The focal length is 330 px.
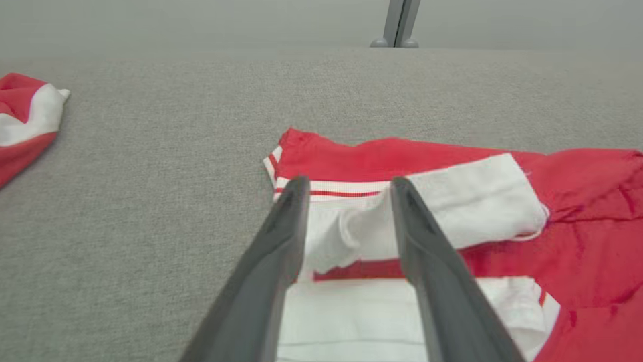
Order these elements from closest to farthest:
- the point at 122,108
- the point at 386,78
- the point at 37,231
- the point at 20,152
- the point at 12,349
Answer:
the point at 12,349, the point at 37,231, the point at 20,152, the point at 122,108, the point at 386,78

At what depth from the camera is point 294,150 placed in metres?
0.229

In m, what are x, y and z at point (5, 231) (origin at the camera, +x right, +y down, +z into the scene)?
(-0.179, 0.029, 0.199)

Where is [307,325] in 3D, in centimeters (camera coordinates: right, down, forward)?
(-0.6, 6.5, 15.0)

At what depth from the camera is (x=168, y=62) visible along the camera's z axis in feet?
1.105

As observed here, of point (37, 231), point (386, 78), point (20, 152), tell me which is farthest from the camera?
point (386, 78)

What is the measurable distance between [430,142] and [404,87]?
83mm

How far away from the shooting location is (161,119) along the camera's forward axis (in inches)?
10.50

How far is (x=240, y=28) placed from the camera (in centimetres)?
61.6

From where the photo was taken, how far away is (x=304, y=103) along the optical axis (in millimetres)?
286

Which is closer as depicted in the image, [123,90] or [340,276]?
[340,276]

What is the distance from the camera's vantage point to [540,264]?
0.180m

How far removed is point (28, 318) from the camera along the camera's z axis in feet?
0.554

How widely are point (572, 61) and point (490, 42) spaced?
34.1 centimetres

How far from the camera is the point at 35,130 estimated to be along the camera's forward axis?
0.771 ft

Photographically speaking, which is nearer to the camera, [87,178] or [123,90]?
[87,178]

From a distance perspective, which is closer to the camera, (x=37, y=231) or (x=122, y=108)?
(x=37, y=231)

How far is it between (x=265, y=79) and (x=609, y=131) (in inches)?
13.30

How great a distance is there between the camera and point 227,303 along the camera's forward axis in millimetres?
69

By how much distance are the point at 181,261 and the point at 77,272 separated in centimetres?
5.2

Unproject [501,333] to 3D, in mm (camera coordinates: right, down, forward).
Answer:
(34, 29, 58)

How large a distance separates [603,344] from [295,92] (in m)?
0.278

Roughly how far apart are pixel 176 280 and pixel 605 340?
0.222 meters
